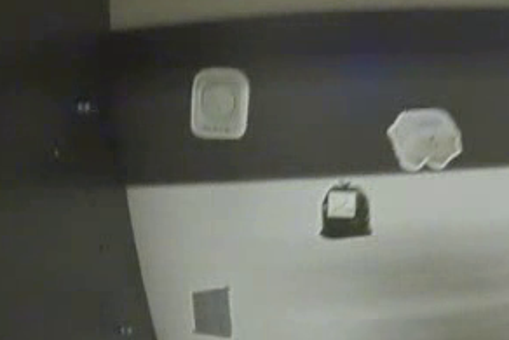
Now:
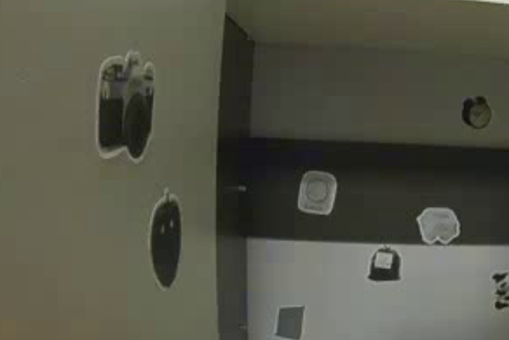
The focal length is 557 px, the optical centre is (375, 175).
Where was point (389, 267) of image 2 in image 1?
[352, 215]
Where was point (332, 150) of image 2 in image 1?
[241, 31]
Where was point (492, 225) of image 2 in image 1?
out of view
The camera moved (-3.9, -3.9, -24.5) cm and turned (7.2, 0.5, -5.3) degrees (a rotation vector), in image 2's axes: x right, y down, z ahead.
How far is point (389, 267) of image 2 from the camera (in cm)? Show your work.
Match in image 1: (352, 215)
Lens distortion: too large to triangulate
Depth ≈ 62.1 cm
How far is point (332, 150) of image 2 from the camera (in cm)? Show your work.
Match in image 1: (241, 31)
Lens distortion: too large to triangulate
Depth ≈ 60.2 cm
